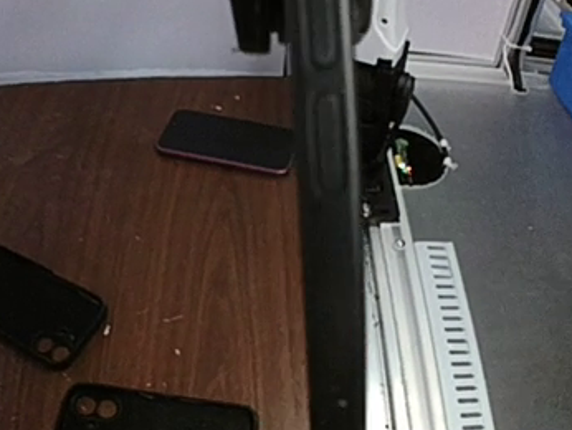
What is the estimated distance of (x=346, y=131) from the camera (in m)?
0.065

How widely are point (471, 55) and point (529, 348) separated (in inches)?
17.71

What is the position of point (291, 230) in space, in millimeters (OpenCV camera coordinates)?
(5, 15, 524)

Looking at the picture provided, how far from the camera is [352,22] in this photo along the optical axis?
0.063m

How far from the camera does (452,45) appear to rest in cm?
72.7

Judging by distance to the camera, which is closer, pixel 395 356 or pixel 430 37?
pixel 395 356

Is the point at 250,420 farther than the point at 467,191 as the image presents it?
No

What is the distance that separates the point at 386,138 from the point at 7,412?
1.386ft

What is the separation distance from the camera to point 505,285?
1.606ft

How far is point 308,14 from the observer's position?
62 mm

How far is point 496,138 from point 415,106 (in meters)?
0.106

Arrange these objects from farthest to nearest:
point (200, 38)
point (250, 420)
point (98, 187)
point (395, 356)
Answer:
point (200, 38)
point (98, 187)
point (395, 356)
point (250, 420)

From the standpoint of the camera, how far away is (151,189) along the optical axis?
1.813ft

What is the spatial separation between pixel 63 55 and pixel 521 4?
0.629m

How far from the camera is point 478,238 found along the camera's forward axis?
20.71 inches

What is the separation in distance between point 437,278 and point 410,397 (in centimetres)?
12.2

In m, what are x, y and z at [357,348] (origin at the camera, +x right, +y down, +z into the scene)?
(0.009, 0.017, 0.071)

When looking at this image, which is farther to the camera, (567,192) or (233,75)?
(233,75)

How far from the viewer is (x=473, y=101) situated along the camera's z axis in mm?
678

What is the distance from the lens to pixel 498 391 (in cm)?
41.8

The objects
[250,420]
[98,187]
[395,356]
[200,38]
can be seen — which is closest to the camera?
[250,420]

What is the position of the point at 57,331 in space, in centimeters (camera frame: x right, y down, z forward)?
(-19.2, 9.7, 43.3)

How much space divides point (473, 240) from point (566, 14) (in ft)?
1.196
